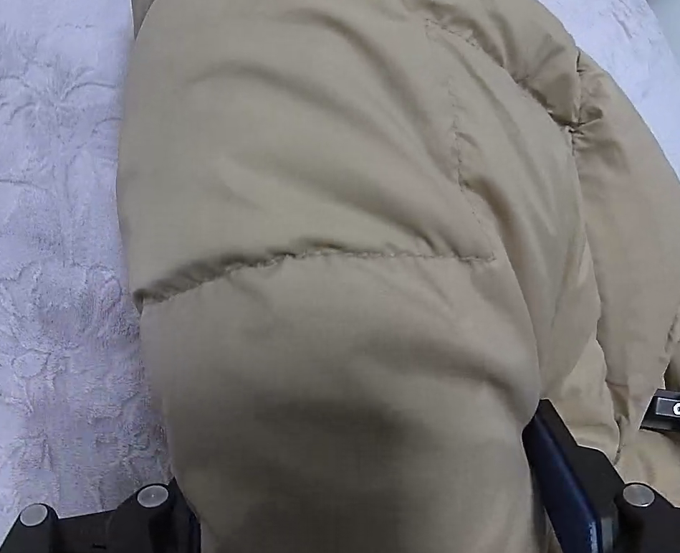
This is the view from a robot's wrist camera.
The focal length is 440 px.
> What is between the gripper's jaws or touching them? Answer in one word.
Jacket
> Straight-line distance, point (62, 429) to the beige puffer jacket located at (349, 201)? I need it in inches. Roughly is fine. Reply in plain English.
Between point (62, 429) and the beige puffer jacket located at (349, 201), the distance is 6 inches.
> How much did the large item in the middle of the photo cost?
The photo can't show what it cost, so I can't tell.
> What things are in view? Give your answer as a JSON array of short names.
["beige puffer jacket", "white textured fabric", "black gripper jaws", "black object at the right edge"]
